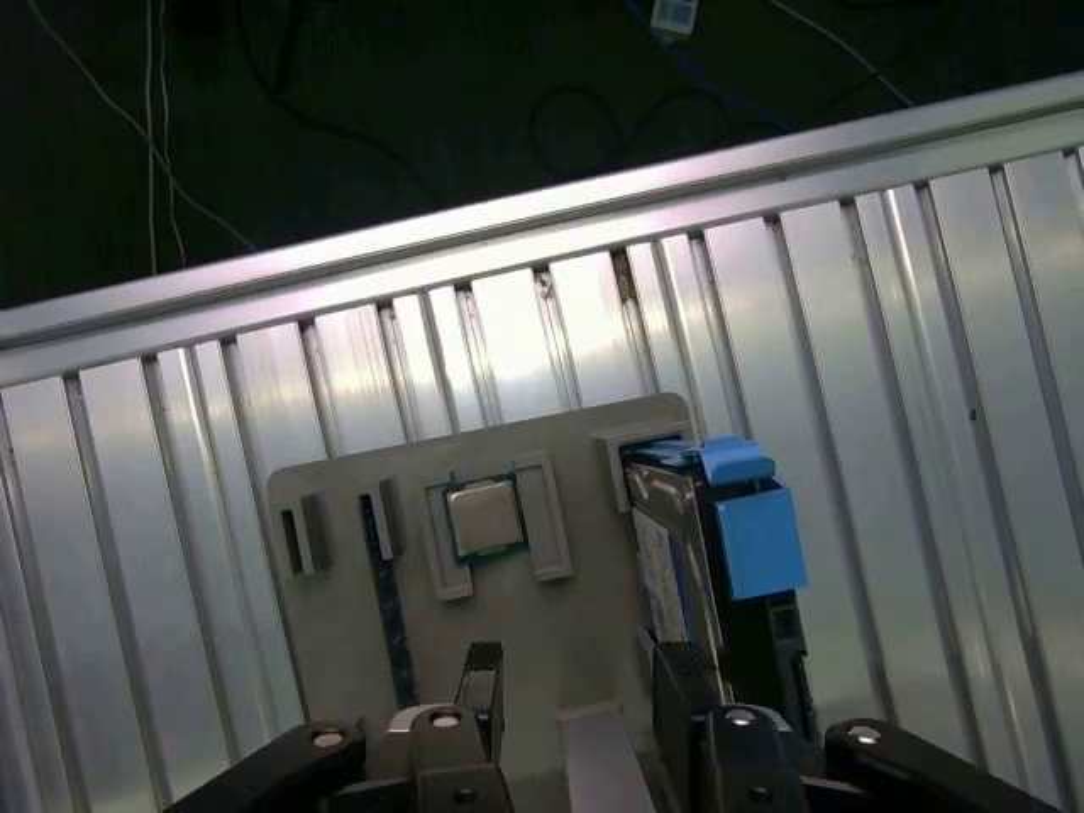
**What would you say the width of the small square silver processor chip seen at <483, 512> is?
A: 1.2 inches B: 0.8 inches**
A

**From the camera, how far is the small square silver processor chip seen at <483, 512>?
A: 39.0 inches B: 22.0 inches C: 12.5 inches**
C

